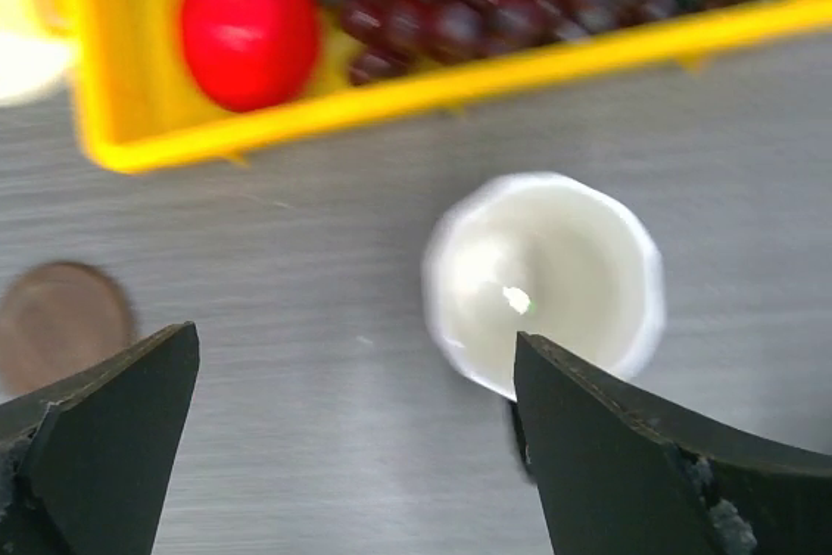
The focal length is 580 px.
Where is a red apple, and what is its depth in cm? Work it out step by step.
Position in the image: (246, 27)
Edges: (180, 37), (319, 20)
Span in pixels = sqrt((319 - 180)**2 + (37 - 20)**2) = 140 px
True span ~ 6.9 cm
Distance from the camera = focal length * true span / span in pixels = 580 * 6.9 / 140 = 28.6 cm
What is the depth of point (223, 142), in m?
0.277
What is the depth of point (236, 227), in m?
0.338
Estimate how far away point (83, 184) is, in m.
0.349
